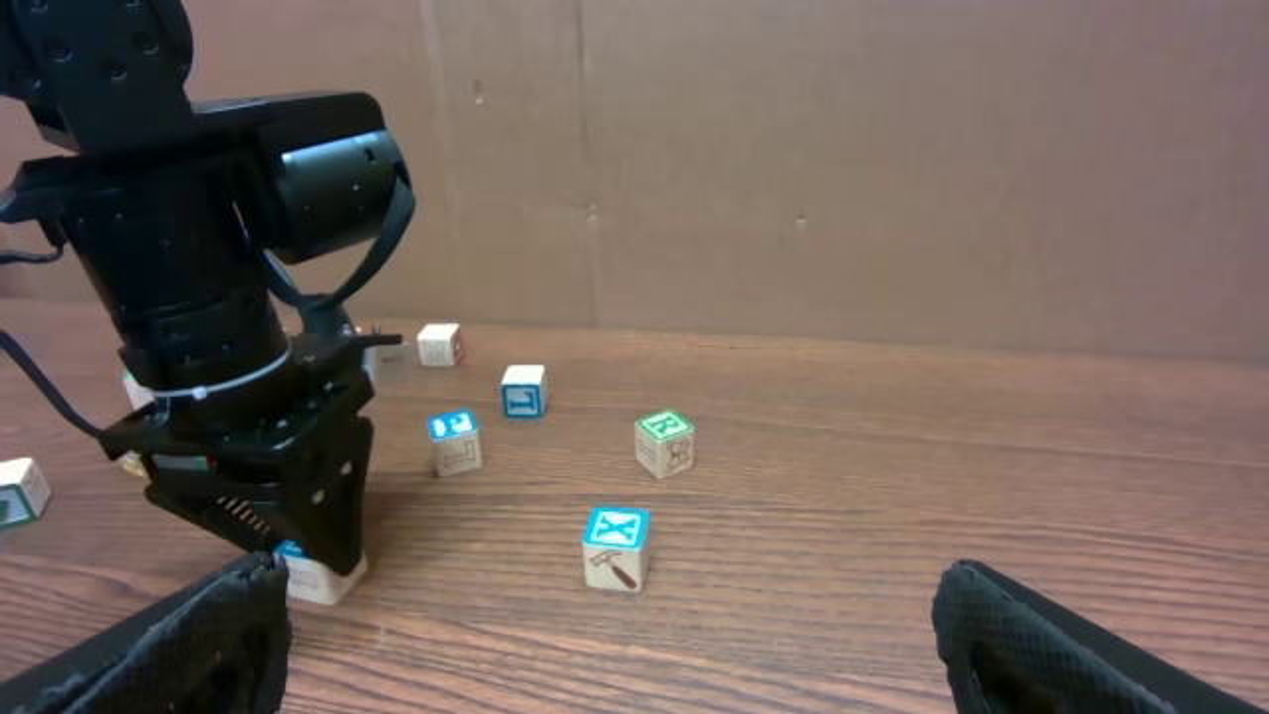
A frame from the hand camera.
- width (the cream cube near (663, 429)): 4 centimetres.
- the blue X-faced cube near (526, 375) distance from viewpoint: 49 centimetres.
